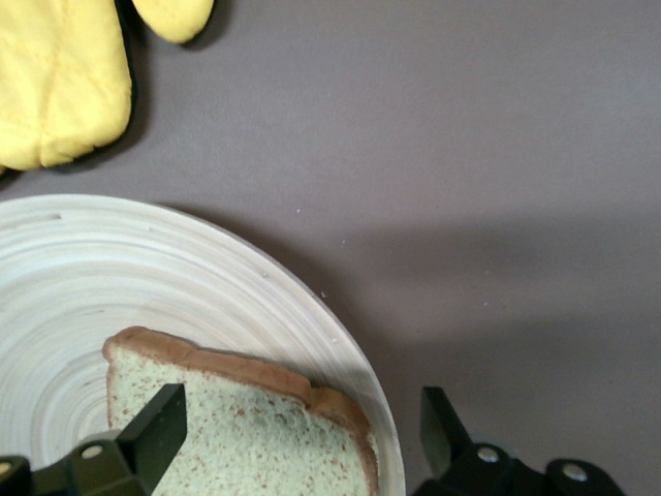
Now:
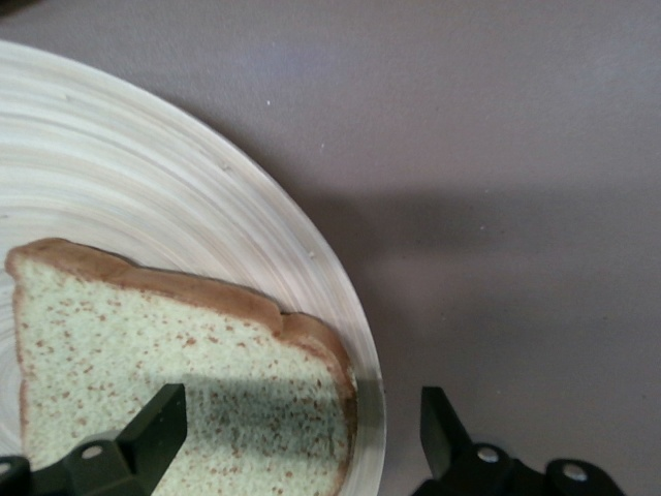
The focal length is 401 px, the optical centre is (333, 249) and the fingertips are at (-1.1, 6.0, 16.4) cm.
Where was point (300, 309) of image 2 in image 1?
[327, 383]
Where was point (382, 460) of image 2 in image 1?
out of view
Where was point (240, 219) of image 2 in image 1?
[277, 312]
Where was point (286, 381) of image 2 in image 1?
[317, 446]
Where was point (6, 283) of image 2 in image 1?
[100, 361]
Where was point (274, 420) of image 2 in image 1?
[308, 478]
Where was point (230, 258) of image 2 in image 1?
[271, 342]
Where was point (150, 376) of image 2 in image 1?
[209, 440]
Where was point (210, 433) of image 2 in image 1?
[257, 488]
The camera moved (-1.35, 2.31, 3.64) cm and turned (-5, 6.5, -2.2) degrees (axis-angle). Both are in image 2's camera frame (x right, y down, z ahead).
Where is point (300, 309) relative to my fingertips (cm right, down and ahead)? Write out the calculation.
In image 1: (327, 383)
Lens distortion: small
Without the rotation = (327, 383) rotated by (5, -6.5, 2.2) degrees = (278, 345)
Shift in y = 345 - 309 = 36 px
Pixels from centre = 345 - 249 = 96 px
Depth = (focal length × move down - pixels from centre × move ahead) / shift = (401 × 2.31 - 96 × 3.64) / 36 = (926.31 - 349.44) / 36 = 576.87 / 36 = 16.0 cm
Right of the camera = (x - centre x) × depth / focal length = (300 - 333) × 16.0 / 401 = -1.3 cm
Down from the camera = (y - centre y) × depth / focal length = (309 - 249) × 16.0 / 401 = 2.4 cm
From the fingertips = (right, down, depth) - fingertips = (-1.3, 2.4, 16.0) - (-1.1, 6.0, 16.4) = (-0.2, -3.6, -0.4) cm
Between the fingers? no
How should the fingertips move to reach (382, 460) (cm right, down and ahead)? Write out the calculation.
In image 1: out of view, so can't triangulate
Depth ≈ 16.7 cm
Right of the camera = (x - centre x) × depth / focal length = (382 - 333) × 16.7 / 401 = 2.0 cm
Down from the camera = (y - centre y) × depth / focal length = (460 - 249) × 16.7 / 401 = 8.8 cm
From the fingertips = (right, down, depth) - fingertips = (2.0, 8.8, 16.7) - (-1.1, 6.0, 16.4) = (3.1, 2.8, 0.3) cm
Between the fingers? no
